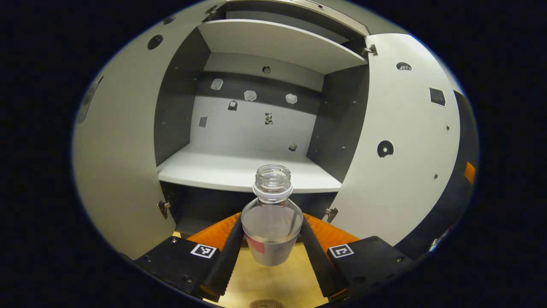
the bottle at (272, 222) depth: 4.0 inches
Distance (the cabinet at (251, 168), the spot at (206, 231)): 10.6 inches
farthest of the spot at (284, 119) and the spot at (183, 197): the spot at (284, 119)
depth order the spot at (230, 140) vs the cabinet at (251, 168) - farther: the spot at (230, 140)
